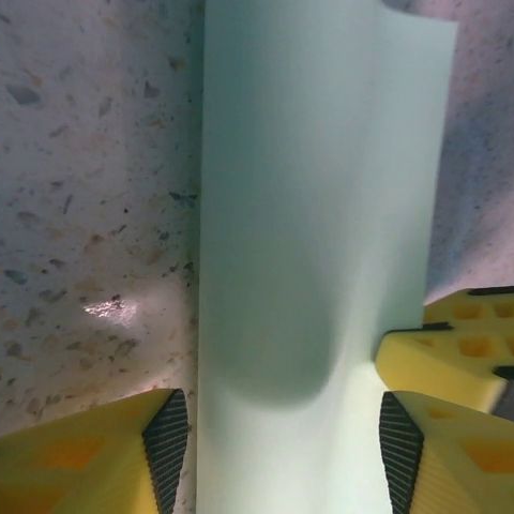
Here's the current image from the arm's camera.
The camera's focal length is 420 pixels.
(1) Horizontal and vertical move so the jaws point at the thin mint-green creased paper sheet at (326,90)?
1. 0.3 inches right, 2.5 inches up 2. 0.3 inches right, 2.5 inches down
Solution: 1. 0.3 inches right, 2.5 inches up
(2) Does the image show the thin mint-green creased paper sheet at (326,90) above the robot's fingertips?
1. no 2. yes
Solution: 2. yes
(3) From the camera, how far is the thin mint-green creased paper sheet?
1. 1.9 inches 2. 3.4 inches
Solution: 2. 3.4 inches
